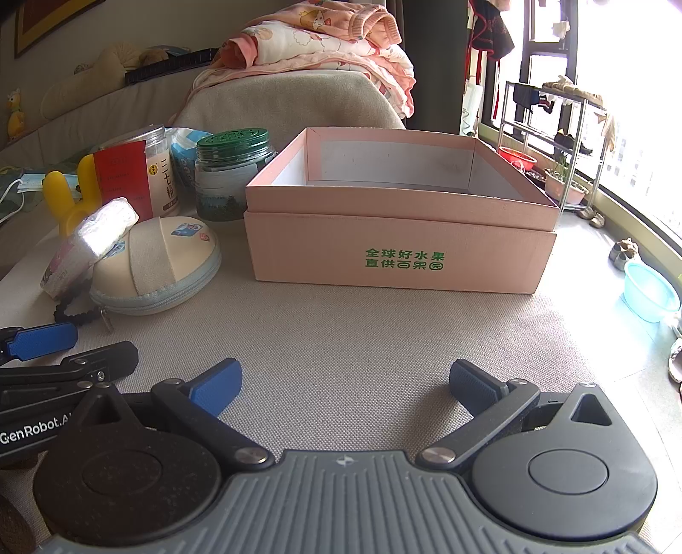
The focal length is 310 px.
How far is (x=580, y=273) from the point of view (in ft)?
0.718

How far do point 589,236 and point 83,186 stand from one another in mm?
2029

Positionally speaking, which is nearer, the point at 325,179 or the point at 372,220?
the point at 372,220

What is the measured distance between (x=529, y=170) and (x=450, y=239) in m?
2.510

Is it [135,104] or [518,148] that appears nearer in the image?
[135,104]

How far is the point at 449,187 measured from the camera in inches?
13.56

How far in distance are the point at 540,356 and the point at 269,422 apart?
0.494 ft

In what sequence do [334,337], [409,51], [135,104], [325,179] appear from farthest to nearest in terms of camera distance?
[135,104] → [409,51] → [325,179] → [334,337]

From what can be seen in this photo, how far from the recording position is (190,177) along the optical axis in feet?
0.969

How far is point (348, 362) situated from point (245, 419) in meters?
0.059

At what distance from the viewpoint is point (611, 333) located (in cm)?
16.5

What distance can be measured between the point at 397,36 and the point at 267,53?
0.783 ft

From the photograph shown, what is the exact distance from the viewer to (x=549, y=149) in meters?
2.015

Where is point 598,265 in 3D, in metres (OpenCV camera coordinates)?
(1.227, -0.106, 1.171)

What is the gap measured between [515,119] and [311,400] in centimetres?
303.6

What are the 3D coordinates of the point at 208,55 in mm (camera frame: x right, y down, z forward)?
(-427, -731, 741)

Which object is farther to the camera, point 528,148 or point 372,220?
point 528,148

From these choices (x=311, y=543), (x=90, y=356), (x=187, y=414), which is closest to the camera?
(x=311, y=543)

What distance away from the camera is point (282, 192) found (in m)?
0.172

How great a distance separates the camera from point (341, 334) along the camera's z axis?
0.574 ft

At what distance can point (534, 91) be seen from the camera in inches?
63.75

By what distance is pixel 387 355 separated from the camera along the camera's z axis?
16.3 centimetres

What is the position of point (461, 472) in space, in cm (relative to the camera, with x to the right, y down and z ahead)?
(2.4, 3.8, 5.4)
